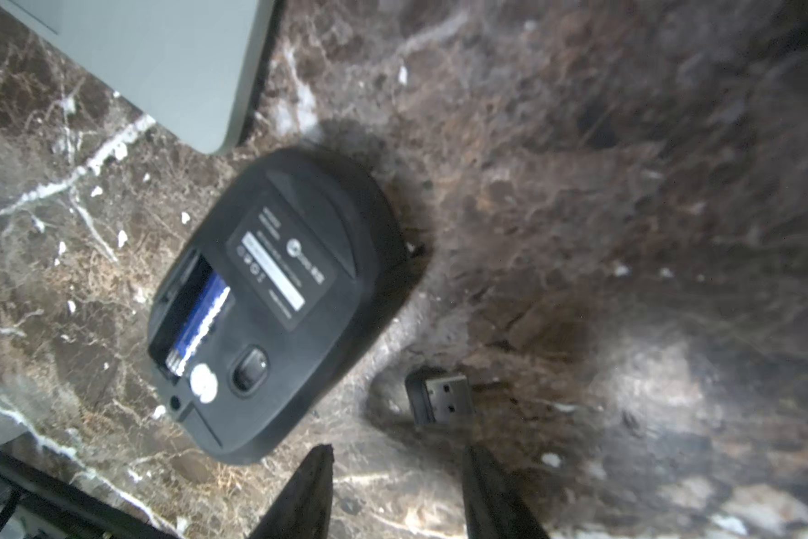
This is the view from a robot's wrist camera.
How far ahead of your fingertips is the black wireless mouse located at (282, 304), counting only the way the gripper faces in centimeters?
=> 0.7 centimeters
What would it take, sideways and vertically, for the arm to point at the black wireless mouse located at (282, 304) in centimeters?
=> 3.0 centimeters to the left, then 4.7 centimeters up
